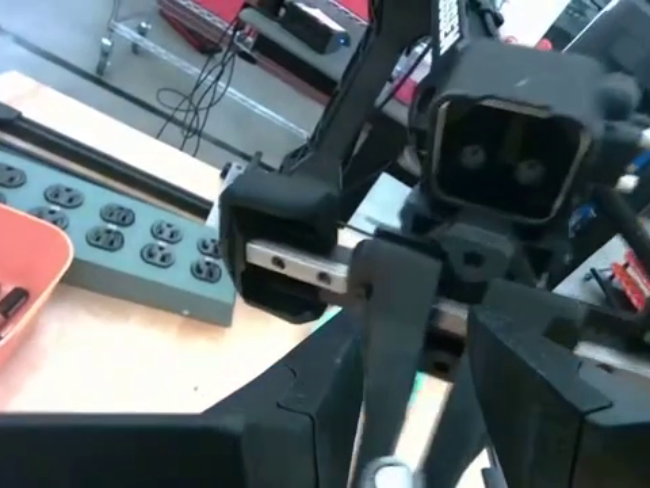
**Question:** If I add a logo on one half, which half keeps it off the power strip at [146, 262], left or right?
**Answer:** right

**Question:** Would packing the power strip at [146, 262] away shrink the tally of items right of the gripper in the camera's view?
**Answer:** no

